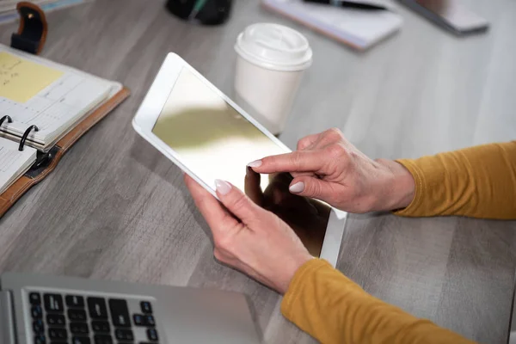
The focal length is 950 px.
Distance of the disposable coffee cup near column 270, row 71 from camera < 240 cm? yes
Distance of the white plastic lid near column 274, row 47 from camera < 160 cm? yes
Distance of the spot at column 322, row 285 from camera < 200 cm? yes
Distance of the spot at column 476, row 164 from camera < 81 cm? no
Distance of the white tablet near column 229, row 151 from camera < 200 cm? yes
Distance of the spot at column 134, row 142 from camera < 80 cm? no
